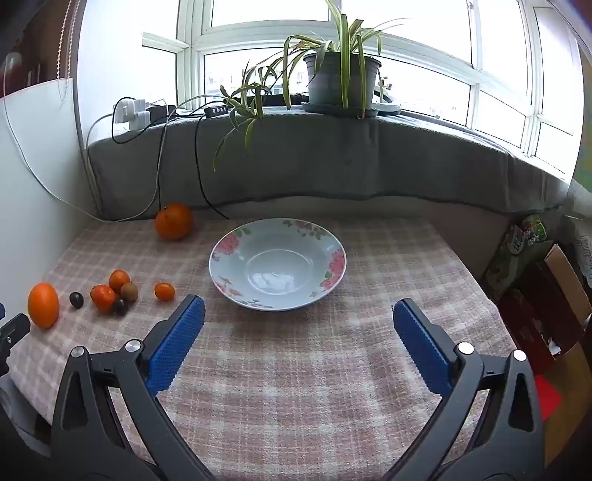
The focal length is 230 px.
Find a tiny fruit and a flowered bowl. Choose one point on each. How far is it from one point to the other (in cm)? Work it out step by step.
Tiny fruit: pixel (163, 289), depth ≈ 25.7 cm
Flowered bowl: pixel (270, 264), depth ≈ 32.2 cm
Gap in the image plane ≈ 14.1 cm
Depth gap = 32.2 - 25.7 = 6.5 cm
Total distance = √(gap in the image plane² + depth gap²) = √(14.1² + 6.5²) = 15.5 cm
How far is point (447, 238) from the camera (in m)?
0.493
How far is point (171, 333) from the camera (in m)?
0.071
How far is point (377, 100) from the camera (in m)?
0.508
